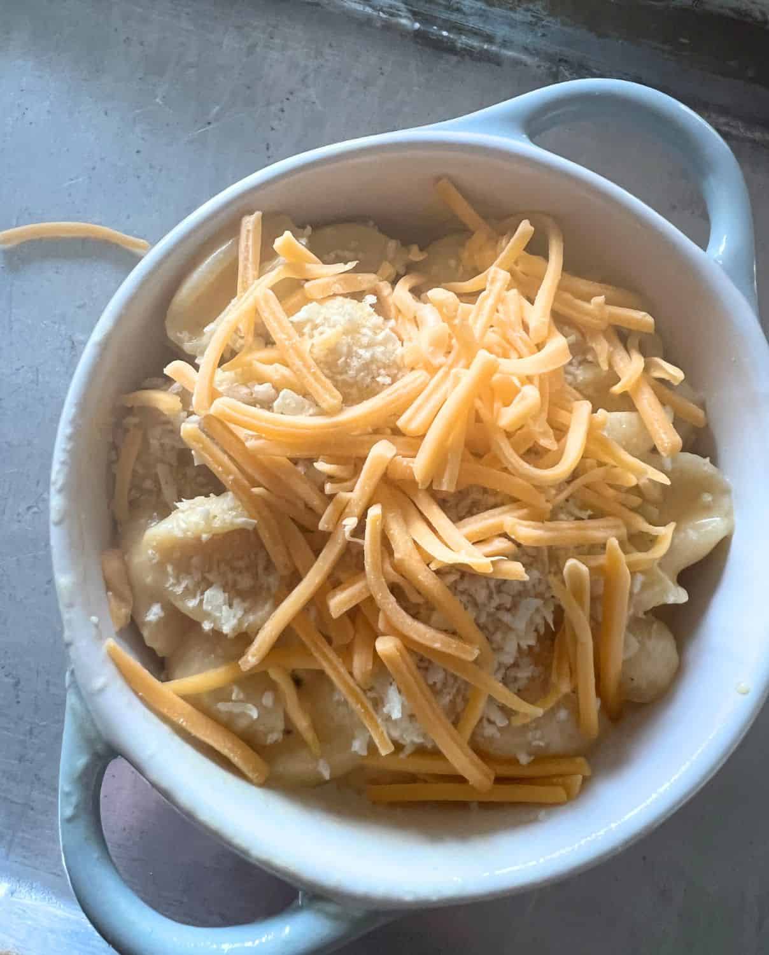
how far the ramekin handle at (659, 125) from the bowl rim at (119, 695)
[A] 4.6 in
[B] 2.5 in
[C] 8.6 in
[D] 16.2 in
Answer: A
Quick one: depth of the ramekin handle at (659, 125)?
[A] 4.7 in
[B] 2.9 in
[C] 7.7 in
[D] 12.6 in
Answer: C
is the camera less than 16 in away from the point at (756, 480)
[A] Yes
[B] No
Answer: A
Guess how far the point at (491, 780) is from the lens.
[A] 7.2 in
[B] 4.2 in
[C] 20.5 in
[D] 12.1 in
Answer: A
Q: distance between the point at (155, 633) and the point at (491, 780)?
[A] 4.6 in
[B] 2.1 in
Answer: B
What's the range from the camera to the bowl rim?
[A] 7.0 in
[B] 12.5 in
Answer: A
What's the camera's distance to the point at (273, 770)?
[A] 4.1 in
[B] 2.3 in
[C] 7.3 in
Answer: C
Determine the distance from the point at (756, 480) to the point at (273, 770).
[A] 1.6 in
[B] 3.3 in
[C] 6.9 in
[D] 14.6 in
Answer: B
